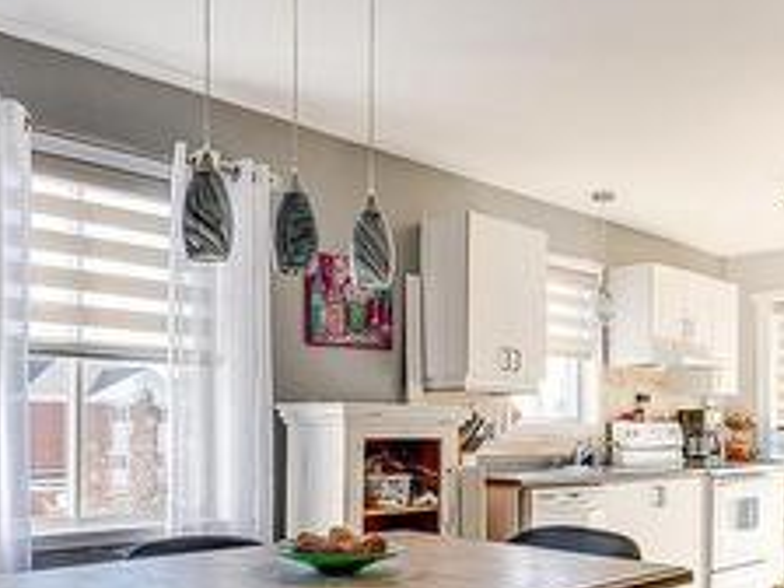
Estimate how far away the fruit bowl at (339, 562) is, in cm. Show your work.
Edges: (283, 553), (396, 554)
Real span ≈ 28.5 cm
Span in the image = sqrt((396 - 283)^2 + (554 - 553)^2) = 113 px
Focal length ≈ 850 px
Distance = focal length * real span / span in the image = 850 * 28.5 / 113 = 214.4 cm
